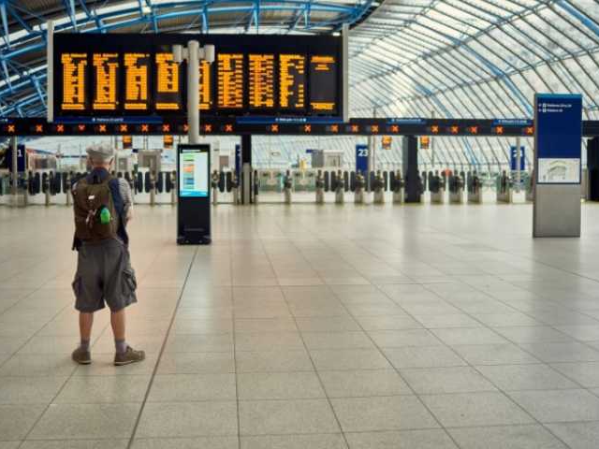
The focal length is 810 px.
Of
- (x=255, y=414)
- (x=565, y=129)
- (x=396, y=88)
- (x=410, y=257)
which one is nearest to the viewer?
(x=255, y=414)

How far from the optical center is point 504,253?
12.7m

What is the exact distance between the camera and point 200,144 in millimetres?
14513

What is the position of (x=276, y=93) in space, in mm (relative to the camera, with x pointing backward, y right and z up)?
(-18009, -508, 2911)

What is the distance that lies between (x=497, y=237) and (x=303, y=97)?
5.33 meters

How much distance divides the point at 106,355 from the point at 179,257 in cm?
648

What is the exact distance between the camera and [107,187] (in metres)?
5.54

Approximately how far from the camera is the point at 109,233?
18.2 ft

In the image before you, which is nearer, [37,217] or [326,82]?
[326,82]

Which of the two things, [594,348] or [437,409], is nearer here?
[437,409]

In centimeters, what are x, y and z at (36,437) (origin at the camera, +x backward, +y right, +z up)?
(-406, -132, -107)

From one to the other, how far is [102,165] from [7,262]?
664cm

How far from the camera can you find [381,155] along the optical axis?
69284 millimetres

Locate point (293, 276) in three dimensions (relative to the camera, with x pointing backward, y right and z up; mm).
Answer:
(-10165, -76, -649)

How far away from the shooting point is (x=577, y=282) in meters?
9.51

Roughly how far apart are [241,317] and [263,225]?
1176 centimetres

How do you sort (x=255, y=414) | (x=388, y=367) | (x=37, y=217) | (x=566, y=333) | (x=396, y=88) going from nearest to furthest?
(x=255, y=414)
(x=388, y=367)
(x=566, y=333)
(x=37, y=217)
(x=396, y=88)

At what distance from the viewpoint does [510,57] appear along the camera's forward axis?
39.0 m

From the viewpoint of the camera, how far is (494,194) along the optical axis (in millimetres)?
40459

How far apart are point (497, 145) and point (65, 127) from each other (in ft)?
102

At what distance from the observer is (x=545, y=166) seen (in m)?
15.8

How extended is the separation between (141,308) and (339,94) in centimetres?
1117

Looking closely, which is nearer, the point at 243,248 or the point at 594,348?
the point at 594,348
